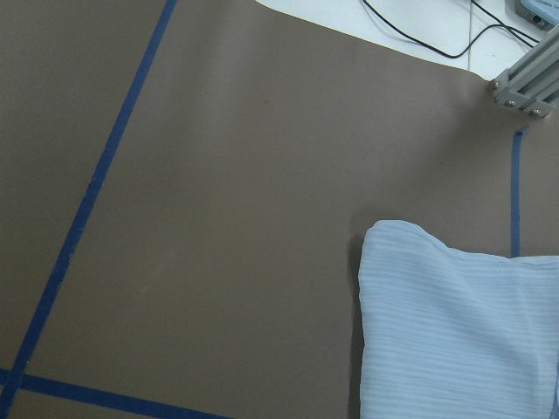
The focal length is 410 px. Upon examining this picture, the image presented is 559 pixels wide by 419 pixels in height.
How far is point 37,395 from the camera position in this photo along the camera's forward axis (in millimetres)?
282

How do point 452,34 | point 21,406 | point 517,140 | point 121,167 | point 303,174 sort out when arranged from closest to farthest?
1. point 21,406
2. point 121,167
3. point 303,174
4. point 517,140
5. point 452,34

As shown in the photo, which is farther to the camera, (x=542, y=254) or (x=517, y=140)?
(x=517, y=140)

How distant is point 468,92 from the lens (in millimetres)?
453

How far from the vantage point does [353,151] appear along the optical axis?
39.9 cm

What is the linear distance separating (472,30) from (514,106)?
0.26 m

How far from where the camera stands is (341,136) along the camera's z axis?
1.317ft

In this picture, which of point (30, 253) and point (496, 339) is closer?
point (30, 253)

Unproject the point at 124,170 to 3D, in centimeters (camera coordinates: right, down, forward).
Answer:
(-13.2, -3.5, 34.6)

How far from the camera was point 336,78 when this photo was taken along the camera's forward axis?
1.389ft

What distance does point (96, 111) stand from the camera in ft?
1.18

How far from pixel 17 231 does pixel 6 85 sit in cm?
13.4

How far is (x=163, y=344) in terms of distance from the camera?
1.011 ft

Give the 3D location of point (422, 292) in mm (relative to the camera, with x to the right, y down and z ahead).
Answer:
(127, 73, 364)

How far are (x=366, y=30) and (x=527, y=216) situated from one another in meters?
0.35

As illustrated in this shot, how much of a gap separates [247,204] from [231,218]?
0.02m

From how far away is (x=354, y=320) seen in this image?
0.34m

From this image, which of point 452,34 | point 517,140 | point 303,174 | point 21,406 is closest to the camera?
point 21,406

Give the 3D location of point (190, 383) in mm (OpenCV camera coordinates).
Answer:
(-66, 128, 303)

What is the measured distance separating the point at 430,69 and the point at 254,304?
0.32m

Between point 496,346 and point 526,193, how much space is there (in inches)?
6.54

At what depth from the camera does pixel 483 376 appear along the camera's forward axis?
1.151 ft

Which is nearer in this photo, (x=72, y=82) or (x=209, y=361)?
(x=209, y=361)
